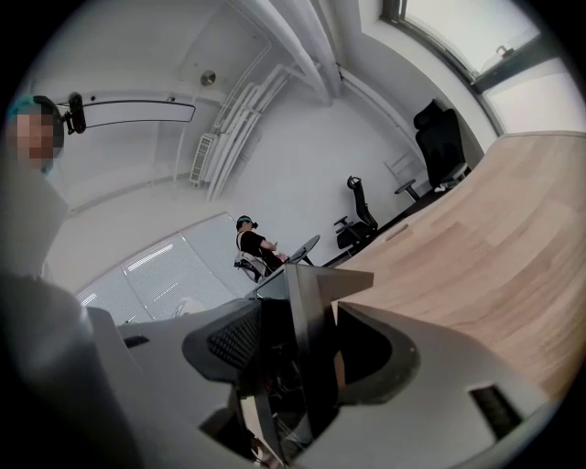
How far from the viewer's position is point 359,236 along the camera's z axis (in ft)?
5.218

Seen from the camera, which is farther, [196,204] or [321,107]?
[196,204]

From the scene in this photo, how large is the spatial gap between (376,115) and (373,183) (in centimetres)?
96.6

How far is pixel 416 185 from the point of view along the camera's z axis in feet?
4.372

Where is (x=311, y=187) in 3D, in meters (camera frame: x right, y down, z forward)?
(0.256, -0.752, 2.138)

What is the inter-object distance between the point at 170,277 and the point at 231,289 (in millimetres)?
930

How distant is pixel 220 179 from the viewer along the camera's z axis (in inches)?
91.86

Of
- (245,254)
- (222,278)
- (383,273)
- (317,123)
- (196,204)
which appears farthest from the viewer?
(196,204)

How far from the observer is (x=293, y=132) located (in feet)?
6.348

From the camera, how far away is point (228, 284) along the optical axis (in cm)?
203.8

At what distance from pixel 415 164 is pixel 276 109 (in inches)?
90.66

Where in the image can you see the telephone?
(308,321)

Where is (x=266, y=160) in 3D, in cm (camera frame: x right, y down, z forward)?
(-51.1, -130.9, 226.6)

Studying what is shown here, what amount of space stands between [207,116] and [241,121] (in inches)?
27.83

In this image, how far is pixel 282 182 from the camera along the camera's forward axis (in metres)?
2.292

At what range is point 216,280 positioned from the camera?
6.391 ft

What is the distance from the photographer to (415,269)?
0.289 metres

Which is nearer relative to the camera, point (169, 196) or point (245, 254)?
point (245, 254)
